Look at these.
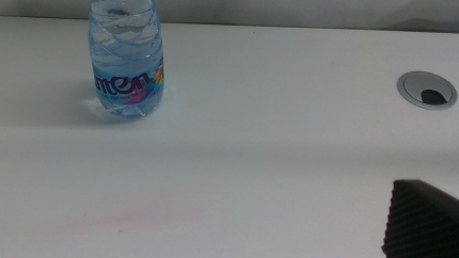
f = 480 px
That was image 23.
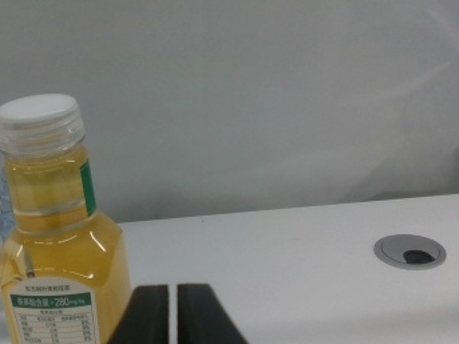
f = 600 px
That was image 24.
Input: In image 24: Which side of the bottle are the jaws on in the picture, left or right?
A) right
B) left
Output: A
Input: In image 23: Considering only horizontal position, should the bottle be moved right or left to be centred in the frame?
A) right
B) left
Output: A
